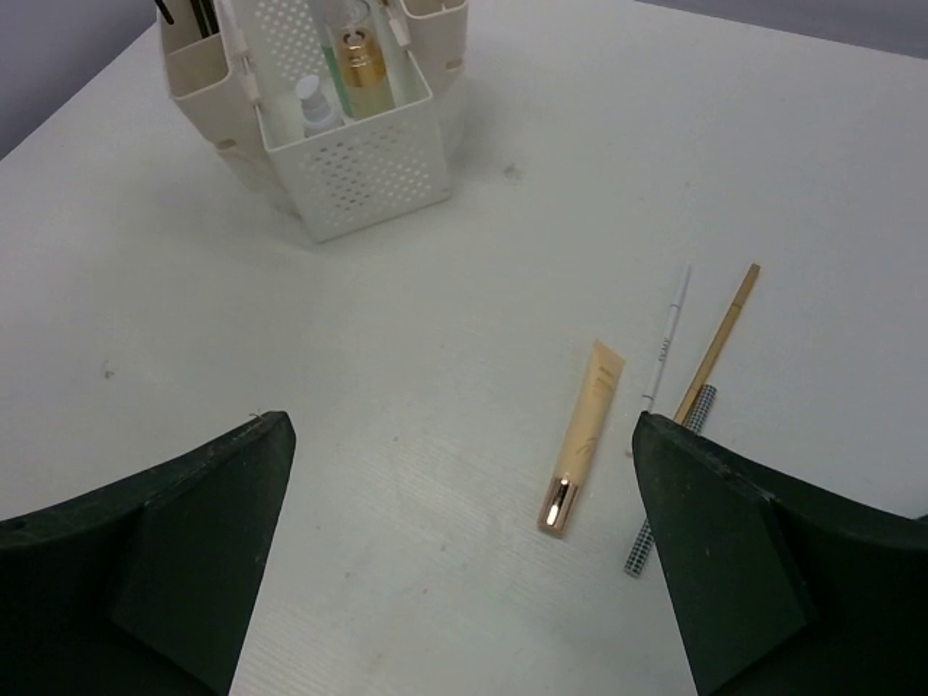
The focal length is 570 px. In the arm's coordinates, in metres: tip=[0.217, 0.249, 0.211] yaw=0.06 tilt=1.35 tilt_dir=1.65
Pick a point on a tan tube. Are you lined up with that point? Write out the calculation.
Tan tube: pixel (580, 435)
Where the gripper would land if it went straight down: (503, 551)
Gap right in the image ≈ 0.050 m
Gap up in the image ≈ 0.064 m
Image right, in the arm's axes = (cos(yaw), sin(yaw)) = (cos(0.06), sin(0.06)) = (0.998, 0.060)
Image up, in the arm's axes = (-sin(yaw), cos(yaw)) = (-0.060, 0.998)
Move = gap right · image right + gap up · image up = 0.050 · (0.998, 0.060) + 0.064 · (-0.060, 0.998) = (0.046, 0.067) m
Goal = tip + move = (0.217, 0.249) + (0.046, 0.067) = (0.263, 0.316) m
Length of the move = √(0.046² + 0.067²) = 0.081 m
Lined up (within 0.02 m)? 0.081 ≥ 0.02, so no
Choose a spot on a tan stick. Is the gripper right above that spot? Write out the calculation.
Tan stick: pixel (725, 326)
Where the gripper would land if it went straight down: (503, 551)
Gap right in the image ≈ 0.157 m
Gap up in the image ≈ 0.141 m
Image right, in the arm's axes = (cos(yaw), sin(yaw)) = (cos(0.06), sin(0.06)) = (0.998, 0.060)
Image up, in the arm's axes = (-sin(yaw), cos(yaw)) = (-0.060, 0.998)
Move = gap right · image right + gap up · image up = 0.157 · (0.998, 0.060) + 0.141 · (-0.060, 0.998) = (0.148, 0.150) m
Goal = tip + move = (0.217, 0.249) + (0.148, 0.150) = (0.365, 0.399) m
Length of the move = √(0.148² + 0.150²) = 0.211 m
Lined up (within 0.02 m)? 0.211 ≥ 0.02, so no
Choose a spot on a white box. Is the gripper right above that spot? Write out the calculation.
White box: pixel (363, 181)
Where the gripper would land if it went straight down: (503, 551)
Gap right in the image ≈ -0.092 m
Gap up in the image ≈ 0.256 m
Image right, in the arm's axes = (cos(yaw), sin(yaw)) = (cos(0.06), sin(0.06)) = (0.998, 0.060)
Image up, in the arm's axes = (-sin(yaw), cos(yaw)) = (-0.060, 0.998)
Move = gap right · image right + gap up · image up = -0.092 · (0.998, 0.060) + 0.256 · (-0.060, 0.998) = (-0.107, 0.250) m
Goal = tip + move = (0.217, 0.249) + (-0.107, 0.250) = (0.110, 0.499) m
Length of the move = √((-0.107)² + 0.250²) = 0.272 m
Lined up (within 0.02 m)? 0.272 ≥ 0.02, so no
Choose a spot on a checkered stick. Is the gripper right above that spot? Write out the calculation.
Checkered stick: pixel (638, 551)
Where the gripper would land if it went straight down: (503, 551)
Gap right in the image ≈ 0.077 m
Gap up in the image ≈ -0.003 m
Image right, in the arm's axes = (cos(yaw), sin(yaw)) = (cos(0.06), sin(0.06)) = (0.998, 0.060)
Image up, in the arm's axes = (-sin(yaw), cos(yaw)) = (-0.060, 0.998)
Move = gap right · image right + gap up · image up = 0.077 · (0.998, 0.060) + (-0.003) · (-0.060, 0.998) = (0.077, 0.002) m
Goal = tip + move = (0.217, 0.249) + (0.077, 0.002) = (0.294, 0.251) m
Length of the move = √(0.077² + 0.002²) = 0.077 m
Lined up (within 0.02 m)? 0.077 ≥ 0.02, so no
